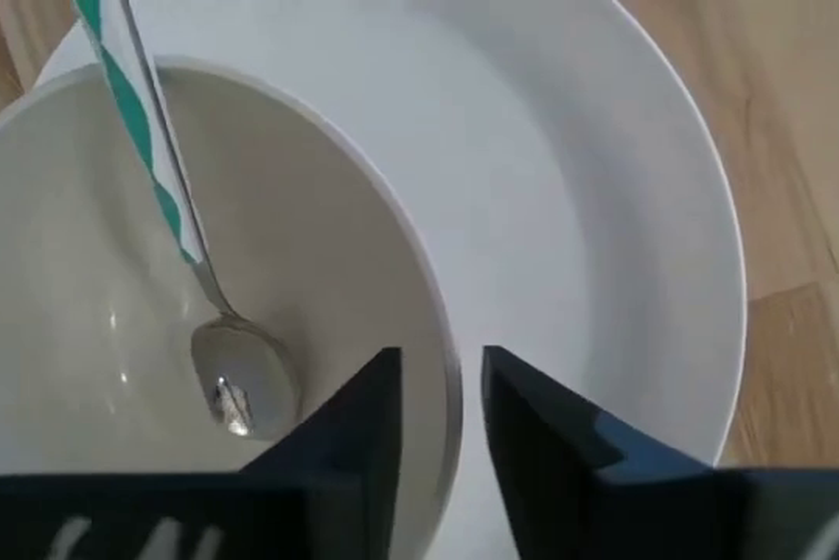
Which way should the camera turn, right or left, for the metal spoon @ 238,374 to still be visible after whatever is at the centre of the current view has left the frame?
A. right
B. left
B
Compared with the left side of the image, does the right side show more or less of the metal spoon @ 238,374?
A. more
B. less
B
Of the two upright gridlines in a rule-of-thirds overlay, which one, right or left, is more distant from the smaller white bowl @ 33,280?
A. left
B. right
B
